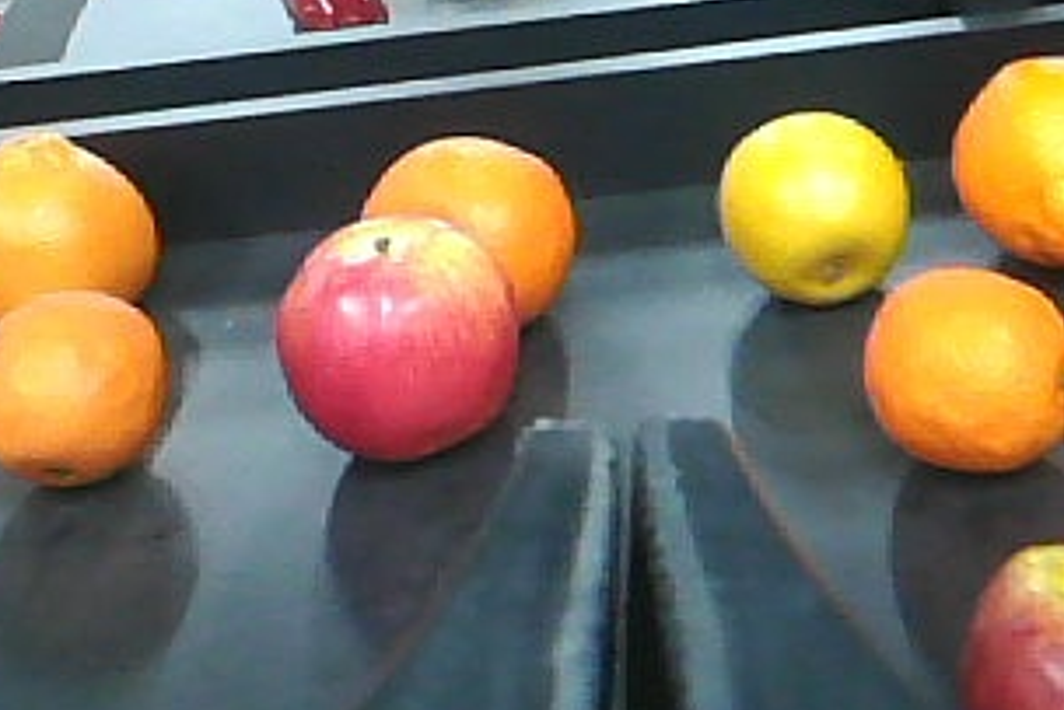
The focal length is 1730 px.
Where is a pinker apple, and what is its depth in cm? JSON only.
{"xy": [397, 327], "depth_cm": 65.0}
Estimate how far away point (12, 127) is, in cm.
100.5
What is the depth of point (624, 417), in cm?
70.2
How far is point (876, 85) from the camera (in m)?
0.896
